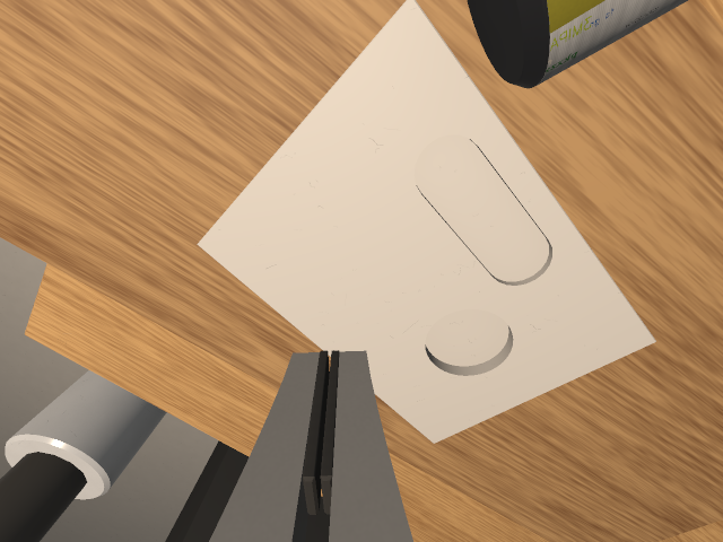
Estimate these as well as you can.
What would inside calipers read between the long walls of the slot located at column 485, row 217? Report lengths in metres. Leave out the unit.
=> 0.029
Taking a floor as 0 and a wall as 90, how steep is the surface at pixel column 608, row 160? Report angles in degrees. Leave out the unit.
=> 0
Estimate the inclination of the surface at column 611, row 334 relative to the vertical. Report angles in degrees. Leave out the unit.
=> 90
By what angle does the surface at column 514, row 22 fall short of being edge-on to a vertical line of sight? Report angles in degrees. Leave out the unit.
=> 0
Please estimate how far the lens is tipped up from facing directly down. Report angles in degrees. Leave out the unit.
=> 28
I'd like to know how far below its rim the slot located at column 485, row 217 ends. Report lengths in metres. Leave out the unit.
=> 0.004
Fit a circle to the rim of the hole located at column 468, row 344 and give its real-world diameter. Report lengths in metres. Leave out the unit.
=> 0.047
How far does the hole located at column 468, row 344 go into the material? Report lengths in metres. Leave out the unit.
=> 0.008
